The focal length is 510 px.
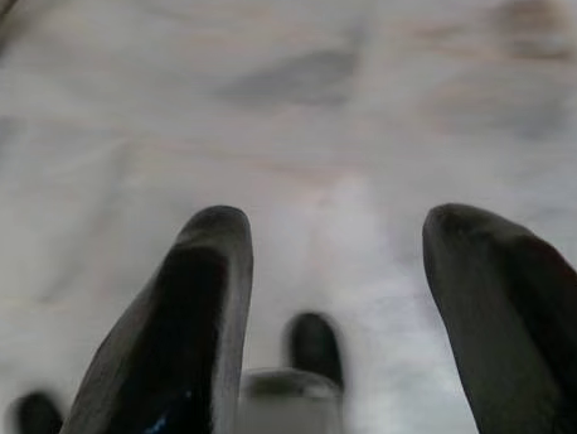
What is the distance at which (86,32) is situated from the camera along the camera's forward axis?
76.0 cm

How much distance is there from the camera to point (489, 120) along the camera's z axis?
2.386 feet

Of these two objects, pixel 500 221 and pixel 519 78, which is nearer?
pixel 500 221

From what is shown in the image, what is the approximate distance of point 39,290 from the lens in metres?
0.674

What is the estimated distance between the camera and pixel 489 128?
0.724 meters

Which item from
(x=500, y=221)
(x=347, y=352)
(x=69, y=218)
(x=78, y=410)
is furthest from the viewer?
(x=69, y=218)

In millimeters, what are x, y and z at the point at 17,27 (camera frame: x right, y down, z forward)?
(-426, -297, 767)

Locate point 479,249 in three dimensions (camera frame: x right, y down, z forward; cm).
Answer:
(2.9, 0.5, 7.8)

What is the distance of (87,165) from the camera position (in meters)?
0.724

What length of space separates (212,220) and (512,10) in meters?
0.818

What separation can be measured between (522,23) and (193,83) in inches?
19.64

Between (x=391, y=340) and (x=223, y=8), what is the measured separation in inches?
21.08

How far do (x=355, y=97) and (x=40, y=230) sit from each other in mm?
484

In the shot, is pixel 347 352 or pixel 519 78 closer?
pixel 347 352

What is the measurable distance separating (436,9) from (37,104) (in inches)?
24.40

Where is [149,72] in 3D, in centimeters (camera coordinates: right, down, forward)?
(-21.0, -21.7, 74.7)

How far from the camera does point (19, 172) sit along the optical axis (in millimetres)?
728

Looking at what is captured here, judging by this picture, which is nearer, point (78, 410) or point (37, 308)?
point (78, 410)

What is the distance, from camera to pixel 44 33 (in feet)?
2.502

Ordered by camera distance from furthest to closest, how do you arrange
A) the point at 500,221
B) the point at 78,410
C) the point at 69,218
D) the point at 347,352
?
the point at 69,218
the point at 347,352
the point at 500,221
the point at 78,410

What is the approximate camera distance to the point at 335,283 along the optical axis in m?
0.622

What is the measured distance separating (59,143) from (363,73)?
0.458 meters

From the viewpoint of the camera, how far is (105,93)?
74.4 centimetres
